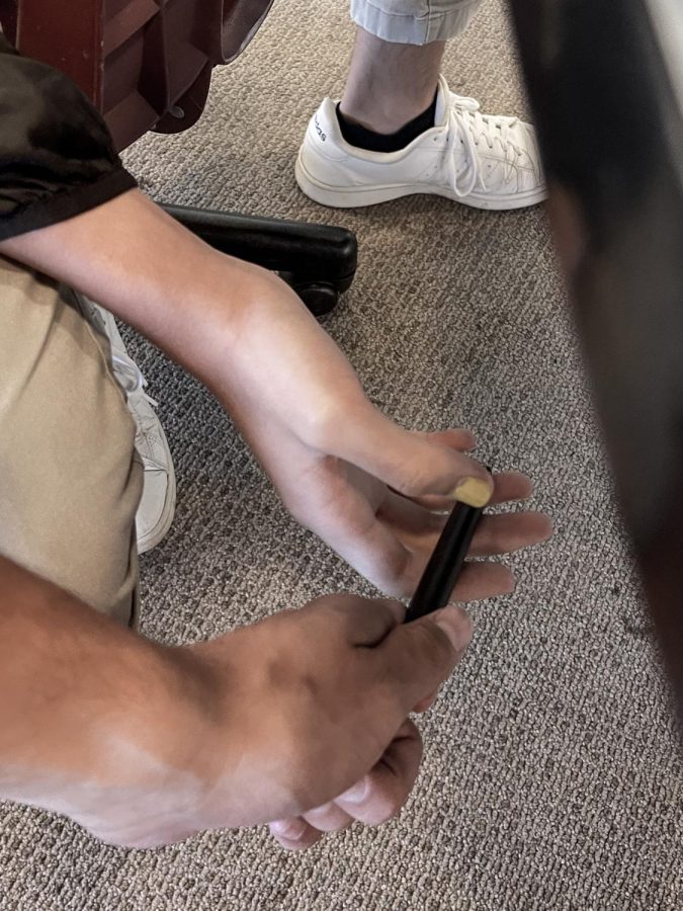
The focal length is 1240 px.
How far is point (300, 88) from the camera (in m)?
1.489
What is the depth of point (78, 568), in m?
0.829
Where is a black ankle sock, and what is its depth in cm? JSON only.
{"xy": [387, 139], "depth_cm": 138.0}
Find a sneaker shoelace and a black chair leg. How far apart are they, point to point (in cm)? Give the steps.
Sneaker shoelace: pixel (136, 391), depth ≈ 109.1 cm
Black chair leg: pixel (281, 250), depth ≈ 126.4 cm
Difference in the image plane ≈ 19.3 cm
Depth difference = 126.4 − 109.1 = 17.3 cm
Total distance = √(difference in the image plane² + depth difference²) = √(19.3² + 17.3²) = 25.9 cm
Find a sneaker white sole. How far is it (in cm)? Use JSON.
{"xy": [404, 190], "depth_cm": 140.5}
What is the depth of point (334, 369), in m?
0.916
